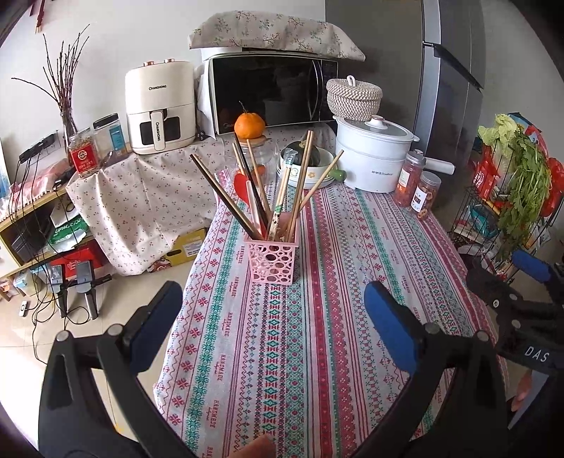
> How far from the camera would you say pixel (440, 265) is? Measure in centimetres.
Roughly 35.6cm.
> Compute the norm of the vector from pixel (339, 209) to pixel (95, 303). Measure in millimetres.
Close to 886mm.
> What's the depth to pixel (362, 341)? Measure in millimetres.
Its depth is about 262mm.
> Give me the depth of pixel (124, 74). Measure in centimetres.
Its depth is about 54.1cm.
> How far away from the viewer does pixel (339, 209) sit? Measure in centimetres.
Close to 51.0cm.
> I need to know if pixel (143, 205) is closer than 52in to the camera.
yes
